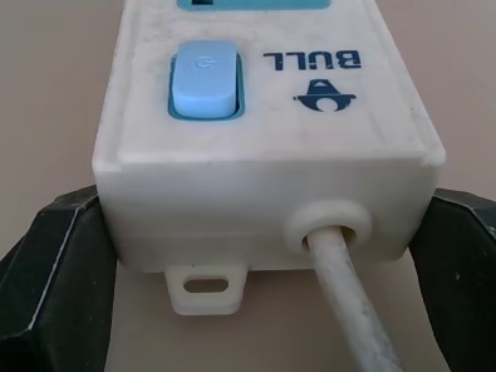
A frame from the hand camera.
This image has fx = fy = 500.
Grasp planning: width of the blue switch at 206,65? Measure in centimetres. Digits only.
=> 1.1
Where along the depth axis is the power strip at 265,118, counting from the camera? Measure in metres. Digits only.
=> 0.084
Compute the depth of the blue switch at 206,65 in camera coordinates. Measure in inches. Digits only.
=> 3.4
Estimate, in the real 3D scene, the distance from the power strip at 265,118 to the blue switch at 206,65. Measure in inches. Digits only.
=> 0.6
